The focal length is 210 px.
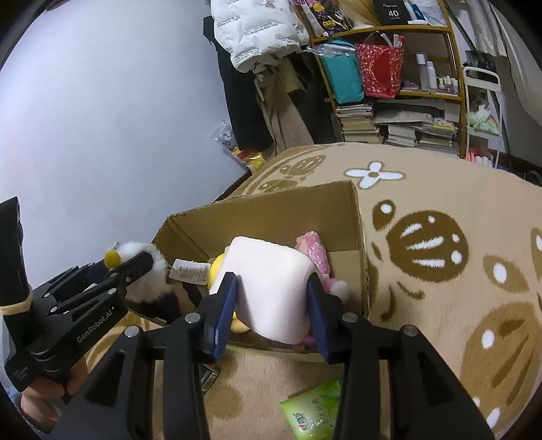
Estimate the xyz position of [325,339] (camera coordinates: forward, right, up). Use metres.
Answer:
(0.068, 0.021, -0.043)

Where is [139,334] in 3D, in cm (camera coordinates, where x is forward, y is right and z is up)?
(6.1, -5.1, -4.3)

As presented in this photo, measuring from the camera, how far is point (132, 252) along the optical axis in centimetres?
16.2

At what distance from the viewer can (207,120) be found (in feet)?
3.55

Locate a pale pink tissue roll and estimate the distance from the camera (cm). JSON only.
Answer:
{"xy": [271, 288], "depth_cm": 10.5}

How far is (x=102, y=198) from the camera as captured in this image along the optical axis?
31.65 inches

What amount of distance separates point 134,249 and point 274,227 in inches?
6.18

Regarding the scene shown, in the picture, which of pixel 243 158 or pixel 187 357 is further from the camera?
pixel 243 158

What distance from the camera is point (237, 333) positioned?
0.759 ft

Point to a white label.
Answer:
(190,271)

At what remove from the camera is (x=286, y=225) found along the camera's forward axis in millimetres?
241

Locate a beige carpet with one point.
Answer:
(440, 322)

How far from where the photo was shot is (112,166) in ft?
2.63

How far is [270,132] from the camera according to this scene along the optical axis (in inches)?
42.02

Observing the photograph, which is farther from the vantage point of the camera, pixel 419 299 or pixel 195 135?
pixel 195 135

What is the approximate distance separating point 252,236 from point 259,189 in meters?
0.23

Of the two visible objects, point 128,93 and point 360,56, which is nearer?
point 360,56

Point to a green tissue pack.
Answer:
[315,413]

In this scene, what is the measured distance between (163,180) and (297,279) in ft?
3.72

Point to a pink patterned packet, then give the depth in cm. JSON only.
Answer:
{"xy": [313, 250], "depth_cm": 21.6}

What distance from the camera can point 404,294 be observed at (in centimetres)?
18.9

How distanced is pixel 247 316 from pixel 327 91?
1204 millimetres
